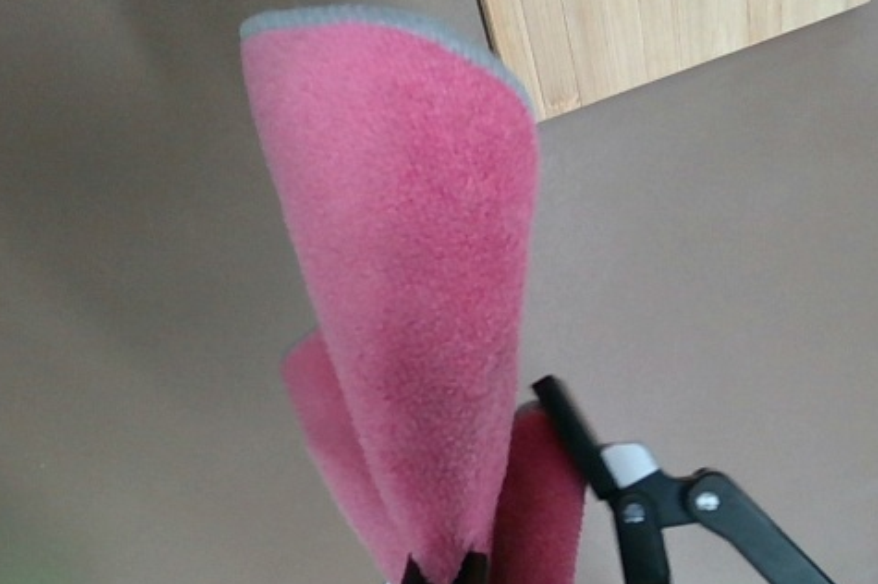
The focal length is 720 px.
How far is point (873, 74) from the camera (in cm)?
48.9
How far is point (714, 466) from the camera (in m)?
0.706
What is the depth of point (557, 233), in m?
0.501
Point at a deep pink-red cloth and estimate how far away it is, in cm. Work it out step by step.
Position in the image: (398, 133)
Endpoints: (378, 11), (451, 579)
Size in the image = √((451 − 378)² + (579 − 11)²) = 573 px
Real size ≈ 11.1 cm
Distance = focal length × real size ÷ size in the image = 720 × 11.1 ÷ 573 = 13.9 cm
